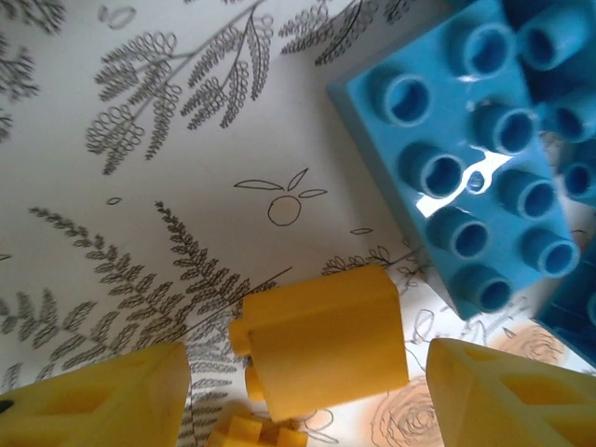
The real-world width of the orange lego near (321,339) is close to 3.8 cm.
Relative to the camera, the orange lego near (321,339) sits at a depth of 8.9 cm.
